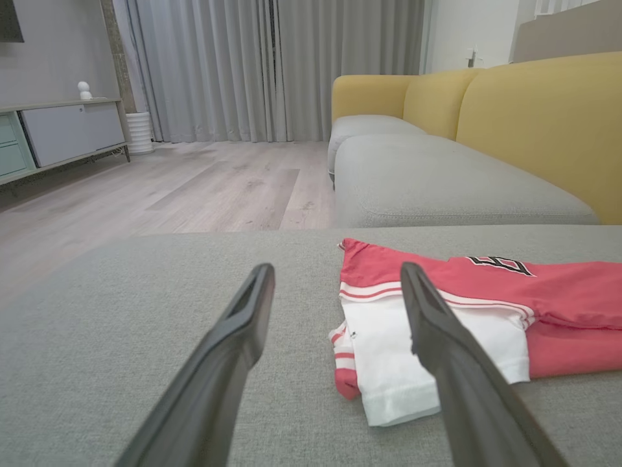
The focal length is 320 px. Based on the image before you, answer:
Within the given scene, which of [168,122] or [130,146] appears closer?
[130,146]

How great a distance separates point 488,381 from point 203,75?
3979mm

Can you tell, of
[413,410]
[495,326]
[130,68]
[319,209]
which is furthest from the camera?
[130,68]

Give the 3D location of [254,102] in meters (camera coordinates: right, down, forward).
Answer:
(-0.608, -1.421, 3.540)

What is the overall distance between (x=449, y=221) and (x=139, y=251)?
0.548 meters

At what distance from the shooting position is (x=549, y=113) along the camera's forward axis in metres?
0.866

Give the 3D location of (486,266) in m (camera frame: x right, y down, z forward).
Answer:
(0.172, 0.032, 0.297)

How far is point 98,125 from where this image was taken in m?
2.398

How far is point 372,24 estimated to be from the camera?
10.511 feet

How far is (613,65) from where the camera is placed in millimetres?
683

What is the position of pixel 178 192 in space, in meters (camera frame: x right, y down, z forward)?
(-0.770, -0.235, 1.919)

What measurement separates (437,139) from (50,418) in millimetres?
1471

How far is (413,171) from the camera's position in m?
0.816

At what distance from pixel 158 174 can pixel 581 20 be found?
8.115 feet

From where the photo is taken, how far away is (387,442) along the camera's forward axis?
17.9cm

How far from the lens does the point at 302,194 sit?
6.098 ft

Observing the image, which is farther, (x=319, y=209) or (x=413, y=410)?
(x=319, y=209)

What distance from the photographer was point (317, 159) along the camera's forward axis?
275.6 cm

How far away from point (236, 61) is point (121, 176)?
1844 millimetres

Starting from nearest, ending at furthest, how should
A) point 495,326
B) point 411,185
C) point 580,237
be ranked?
point 495,326 → point 580,237 → point 411,185

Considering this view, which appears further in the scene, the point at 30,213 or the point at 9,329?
the point at 30,213

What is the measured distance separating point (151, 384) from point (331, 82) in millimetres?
3644

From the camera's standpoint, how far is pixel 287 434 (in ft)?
0.615
